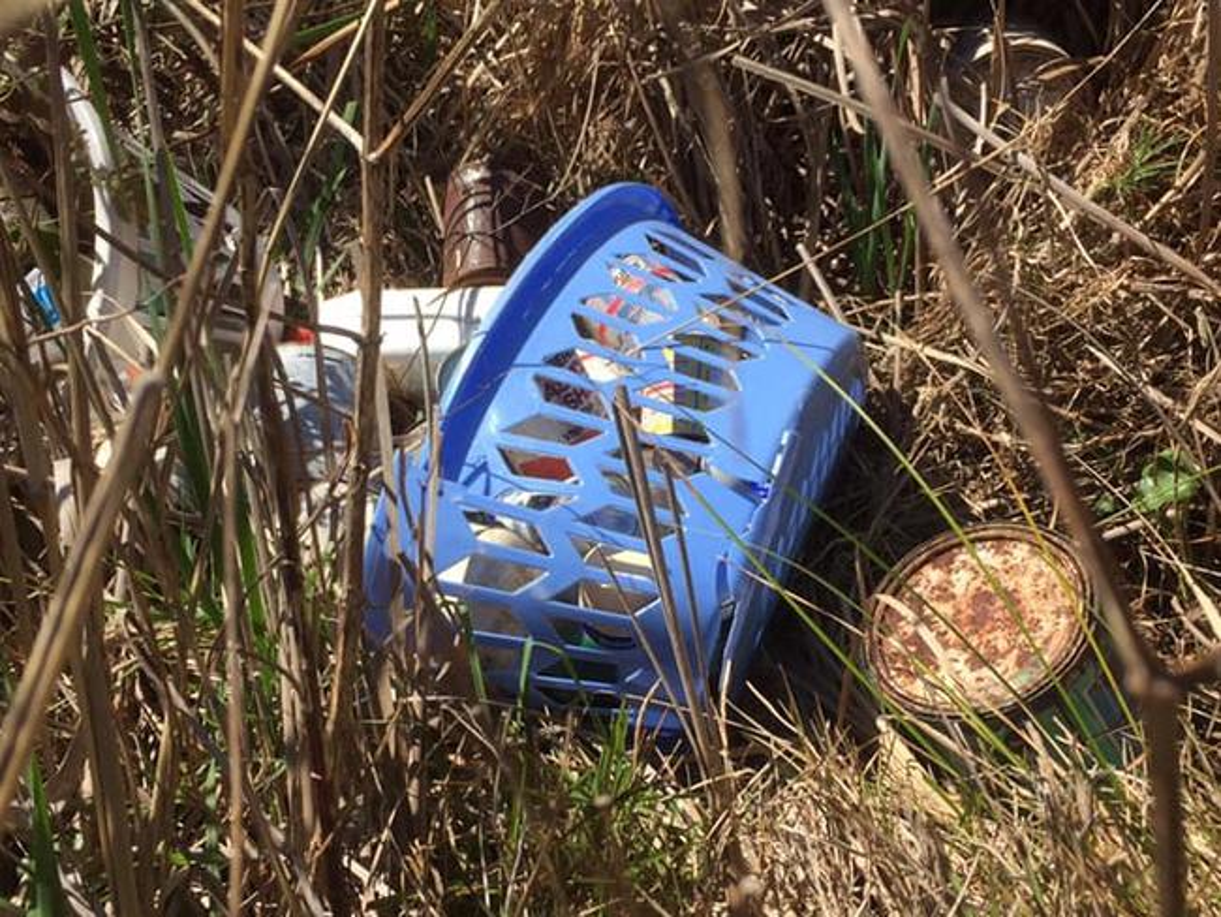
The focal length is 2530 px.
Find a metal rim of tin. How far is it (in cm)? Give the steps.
Location: (955, 543)
Opposite edges: (866, 662), (1090, 583)
Span in pixels = sqrt((1090 - 866)^2 + (662 - 583)^2) = 238 px
True span: about 16.3 cm
Depth = focal length * true span / span in pixels = 2530 * 16.3 / 238 = 173.3 cm
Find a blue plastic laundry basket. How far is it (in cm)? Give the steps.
Location: (573, 466)
Opposite edges: (506, 692), (724, 260)
Span in pixels = sqrt((724 - 506)^2 + (692 - 260)^2) = 484 px
True span: about 33.7 cm
Depth = focal length * true span / span in pixels = 2530 * 33.7 / 484 = 176.2 cm
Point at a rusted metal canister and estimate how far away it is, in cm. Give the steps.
Location: (994, 647)
Opposite edges: (883, 581), (1126, 722)
Span in pixels = sqrt((1126 - 883)^2 + (722 - 581)^2) = 281 px
True span: about 19.1 cm
Depth = focal length * true span / span in pixels = 2530 * 19.1 / 281 = 172.0 cm
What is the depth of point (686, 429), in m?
1.808
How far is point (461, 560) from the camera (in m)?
1.731
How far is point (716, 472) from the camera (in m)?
1.768
